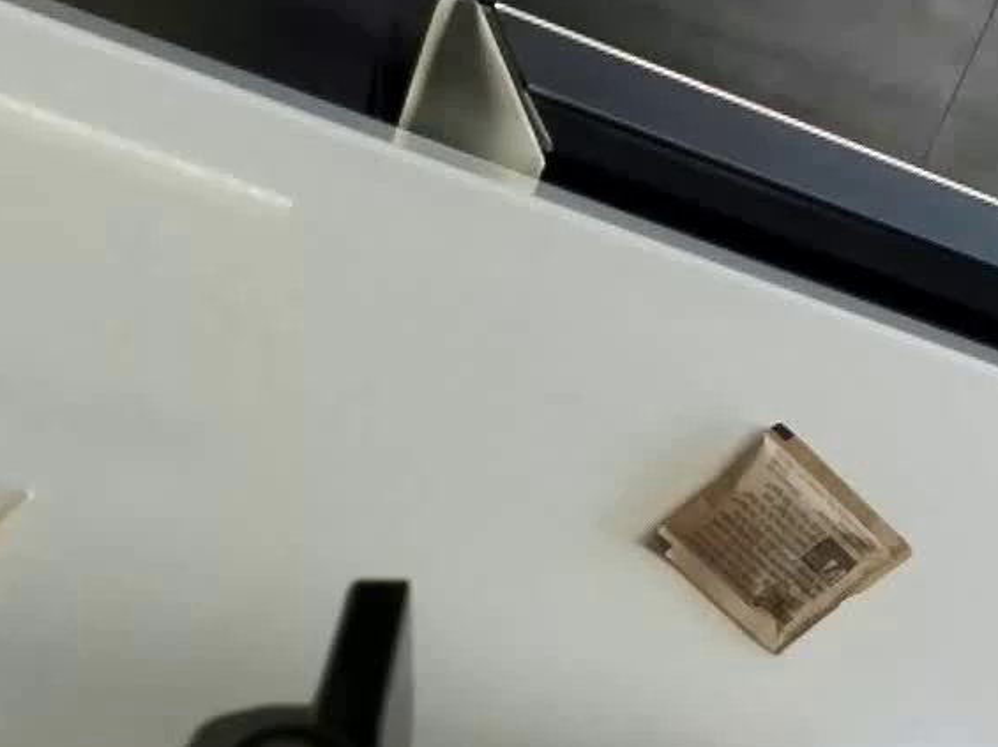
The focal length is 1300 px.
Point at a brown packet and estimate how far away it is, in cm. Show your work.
Pixel: (779, 541)
Opposite edges: (719, 607), (840, 481)
Apparent span = sqrt((840 - 719)^2 + (607 - 481)^2) = 175 px
True span ≈ 5.0 cm
Distance = focal length * true span / apparent span = 1300 * 5.0 / 175 = 37.1 cm
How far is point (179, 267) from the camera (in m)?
0.332
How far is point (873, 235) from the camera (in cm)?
39.7
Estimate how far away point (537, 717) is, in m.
0.389
